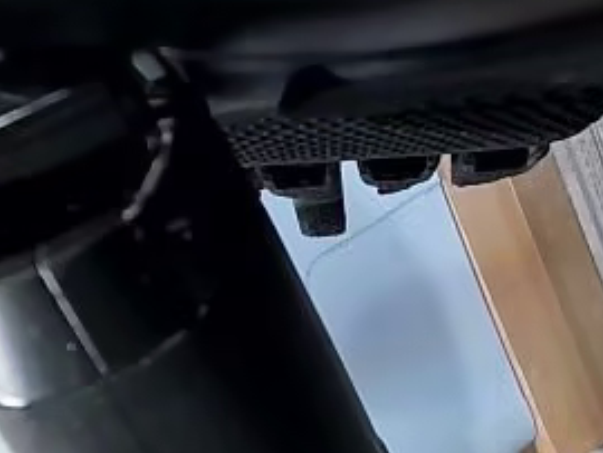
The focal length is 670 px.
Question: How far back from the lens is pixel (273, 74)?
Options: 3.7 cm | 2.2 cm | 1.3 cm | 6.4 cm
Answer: 6.4 cm

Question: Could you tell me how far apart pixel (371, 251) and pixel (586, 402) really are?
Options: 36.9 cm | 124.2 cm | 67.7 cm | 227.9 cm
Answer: 36.9 cm

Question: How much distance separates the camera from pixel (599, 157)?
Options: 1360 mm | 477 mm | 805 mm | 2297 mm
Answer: 805 mm

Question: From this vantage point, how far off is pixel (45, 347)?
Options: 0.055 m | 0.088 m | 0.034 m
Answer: 0.055 m

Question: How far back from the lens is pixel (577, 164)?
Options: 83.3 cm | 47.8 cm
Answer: 83.3 cm

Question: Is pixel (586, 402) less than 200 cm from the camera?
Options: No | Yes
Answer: Yes

